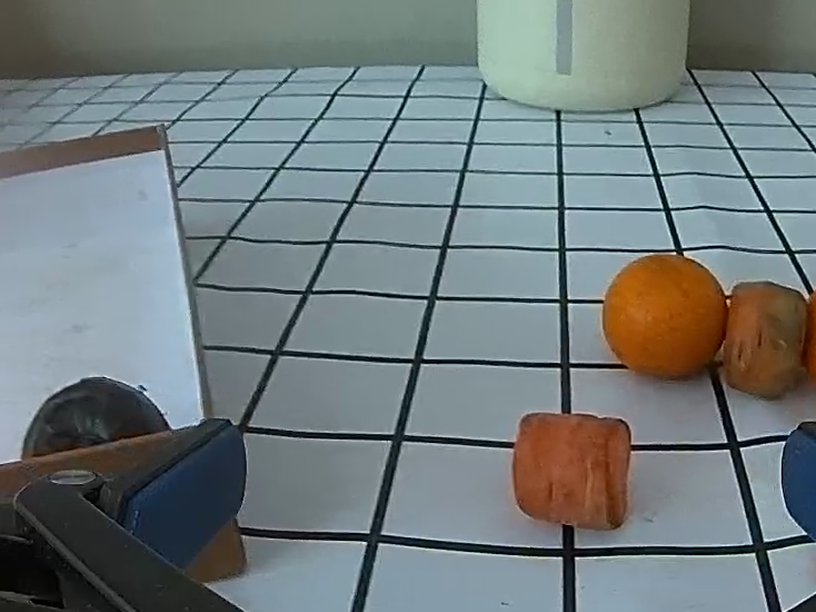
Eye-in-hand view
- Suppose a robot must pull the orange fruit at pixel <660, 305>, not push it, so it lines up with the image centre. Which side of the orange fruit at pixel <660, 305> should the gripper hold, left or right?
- left
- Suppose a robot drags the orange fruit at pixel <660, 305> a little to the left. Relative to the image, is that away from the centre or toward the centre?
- toward the centre
